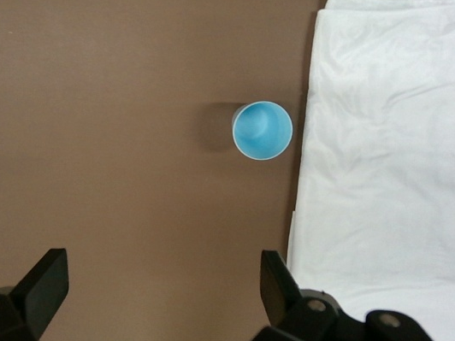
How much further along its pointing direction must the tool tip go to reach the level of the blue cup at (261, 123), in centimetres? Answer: I'd say 33.8 cm.
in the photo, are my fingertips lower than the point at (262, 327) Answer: No.
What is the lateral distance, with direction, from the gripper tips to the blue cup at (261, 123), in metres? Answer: Close to 0.124 m to the right.
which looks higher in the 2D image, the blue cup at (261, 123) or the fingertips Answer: The blue cup at (261, 123) is higher in the 2D image.
